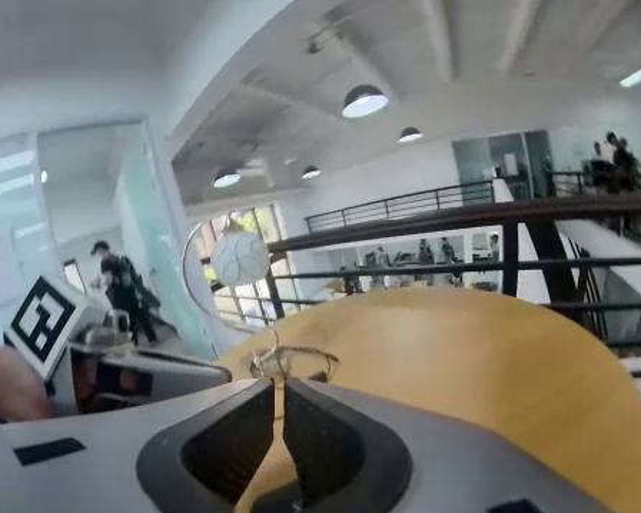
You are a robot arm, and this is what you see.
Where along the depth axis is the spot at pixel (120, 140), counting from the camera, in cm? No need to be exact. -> ~135 cm
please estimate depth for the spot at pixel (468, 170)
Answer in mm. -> ~4928 mm
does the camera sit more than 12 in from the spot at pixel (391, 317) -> yes
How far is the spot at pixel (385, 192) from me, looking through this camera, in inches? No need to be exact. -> ~233 in
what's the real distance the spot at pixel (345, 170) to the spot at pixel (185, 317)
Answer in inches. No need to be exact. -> ~220 in
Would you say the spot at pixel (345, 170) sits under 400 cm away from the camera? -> no
